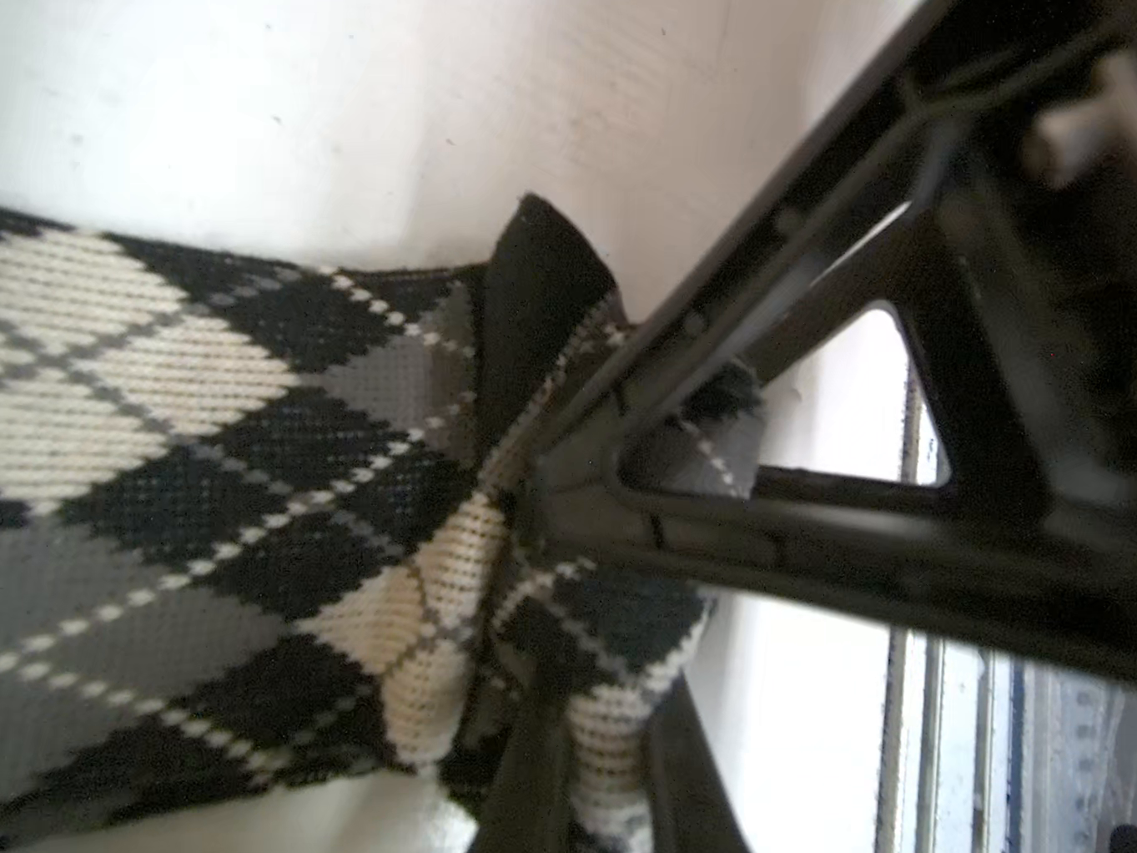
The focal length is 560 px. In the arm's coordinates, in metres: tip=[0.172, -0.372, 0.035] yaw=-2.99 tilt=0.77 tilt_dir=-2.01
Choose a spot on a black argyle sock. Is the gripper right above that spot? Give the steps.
Black argyle sock: pixel (113, 479)
Where the gripper would land: (555, 658)
Error right in the image ≈ -0.071 m
Error up in the image ≈ 0.034 m
Image right, in the arm's axes = (cos(yaw), sin(yaw)) = (cos(-2.99), sin(-2.99)) = (-0.989, -0.151)
Image up, in the arm's axes = (-sin(yaw), cos(yaw)) = (0.151, -0.989)
Move = error right × image right + error up × image up = -0.071 × (-0.989, -0.151) + 0.034 × (0.151, -0.989) = (0.075, -0.023) m
Target = tip + move = (0.172, -0.372) + (0.075, -0.023) = (0.247, -0.395) m
Distance to move = √(0.075² + (-0.023)²) = 0.078 m
Lined up (within 0.02 m)? 0.078 ≥ 0.02, so no
